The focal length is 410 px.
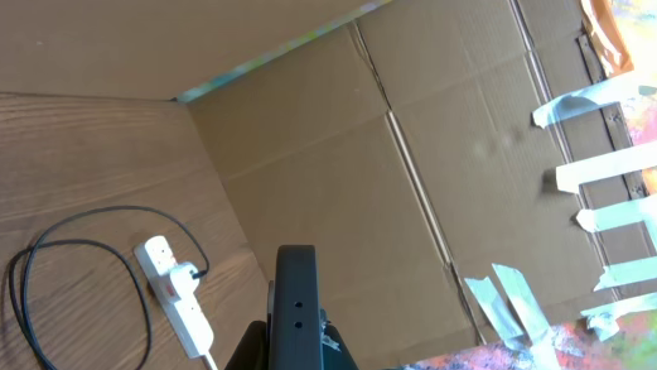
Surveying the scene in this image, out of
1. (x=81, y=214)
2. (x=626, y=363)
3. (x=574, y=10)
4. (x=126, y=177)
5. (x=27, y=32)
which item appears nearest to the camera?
(x=27, y=32)

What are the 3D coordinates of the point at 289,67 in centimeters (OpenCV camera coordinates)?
(-9.0, -26.6, 93.5)

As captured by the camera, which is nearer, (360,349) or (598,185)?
(598,185)

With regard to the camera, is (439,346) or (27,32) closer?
(27,32)

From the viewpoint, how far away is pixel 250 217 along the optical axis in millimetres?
1011

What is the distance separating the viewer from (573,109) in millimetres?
878

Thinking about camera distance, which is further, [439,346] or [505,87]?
[439,346]

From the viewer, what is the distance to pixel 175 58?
0.680 meters

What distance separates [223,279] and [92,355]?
14.50 inches

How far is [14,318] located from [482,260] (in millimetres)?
878

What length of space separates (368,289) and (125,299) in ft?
1.938

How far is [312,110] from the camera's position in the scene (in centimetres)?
94.4

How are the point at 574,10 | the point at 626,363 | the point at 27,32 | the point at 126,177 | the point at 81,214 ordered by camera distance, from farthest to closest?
the point at 626,363 → the point at 574,10 → the point at 126,177 → the point at 81,214 → the point at 27,32

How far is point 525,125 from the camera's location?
2.932 ft

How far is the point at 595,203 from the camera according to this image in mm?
913

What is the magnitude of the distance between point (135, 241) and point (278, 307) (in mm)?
626

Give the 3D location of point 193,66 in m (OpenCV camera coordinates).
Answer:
(-0.256, -0.224, 0.766)

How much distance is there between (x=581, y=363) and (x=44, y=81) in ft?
4.035

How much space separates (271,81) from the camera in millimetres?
945

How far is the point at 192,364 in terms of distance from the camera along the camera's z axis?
64.2 cm

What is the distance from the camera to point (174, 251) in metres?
0.718

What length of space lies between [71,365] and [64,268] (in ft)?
0.387

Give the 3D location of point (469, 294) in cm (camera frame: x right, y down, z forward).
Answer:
(32.8, 25.7, 97.3)
